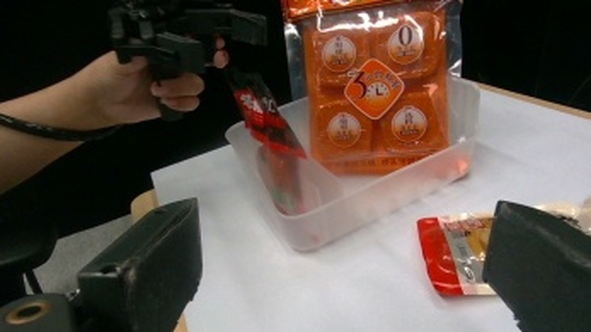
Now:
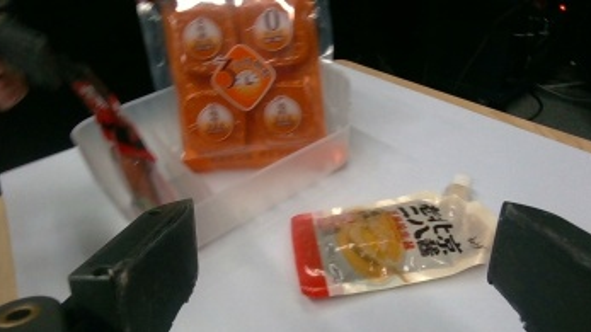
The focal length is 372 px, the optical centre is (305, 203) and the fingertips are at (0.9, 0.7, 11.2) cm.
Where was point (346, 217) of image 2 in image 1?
[475, 222]
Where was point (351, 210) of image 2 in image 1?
[480, 216]
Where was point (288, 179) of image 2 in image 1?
[412, 185]
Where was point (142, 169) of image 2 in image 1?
[287, 168]
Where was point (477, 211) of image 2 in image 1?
out of view
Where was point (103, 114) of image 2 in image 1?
[256, 118]
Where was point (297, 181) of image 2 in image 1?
[420, 187]
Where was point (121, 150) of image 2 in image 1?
[271, 150]
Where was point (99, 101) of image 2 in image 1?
[256, 105]
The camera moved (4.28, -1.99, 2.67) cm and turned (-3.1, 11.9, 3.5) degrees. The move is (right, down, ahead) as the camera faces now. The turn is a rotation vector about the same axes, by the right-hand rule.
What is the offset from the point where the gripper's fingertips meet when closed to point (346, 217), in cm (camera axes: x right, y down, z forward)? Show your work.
Match in image 1: (475, 222)
Lens distortion: small
Corrected for the turn = (475, 222) rotated by (3.1, -11.9, -3.5) degrees = (389, 194)
Shift in x = 389 - 346 = 43 px
Pixels from centre = 389 - 305 = 84 px
Depth = (focal length * move right - pixels from centre * move ahead) / shift = (372 * 4.28 - 84 * 2.67) / 43 = (1592.16 - 224.28) / 43 = 1367.88 / 43 = 31.8 cm
Right of the camera = (x - centre x) * depth / focal length = (346 - 305) * 31.8 / 372 = 3.5 cm
Down from the camera = (y - centre y) * depth / focal length = (217 - 203) * 31.8 / 372 = 1.2 cm
Offset = (right, down, depth) - fingertips = (3.5, 1.2, 31.8) - (0.9, 0.7, 11.2) = (2.6, 0.5, 20.6) cm
Would closing now pinch that exact spot? no
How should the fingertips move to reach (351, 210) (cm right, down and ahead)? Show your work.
Match in image 1: (480, 216)
Lens distortion: small
Corrected for the turn = (480, 216) rotated by (3.1, -11.9, -3.5) degrees = (393, 188)
Shift in x = 393 - 351 = 42 px
Pixels from centre = 393 - 305 = 88 px
Depth = (focal length * move right - pixels from centre * move ahead) / shift = (372 * 4.28 - 88 * 2.67) / 42 = (1592.16 - 234.96) / 42 = 1357.2 / 42 = 32.3 cm
Right of the camera = (x - centre x) * depth / focal length = (351 - 305) * 32.3 / 372 = 4.0 cm
Down from the camera = (y - centre y) * depth / focal length = (210 - 203) * 32.3 / 372 = 0.6 cm
Offset = (right, down, depth) - fingertips = (4.0, 0.6, 32.3) - (0.9, 0.7, 11.2) = (3.1, -0.1, 21.1) cm
Would closing now pinch that exact spot? no
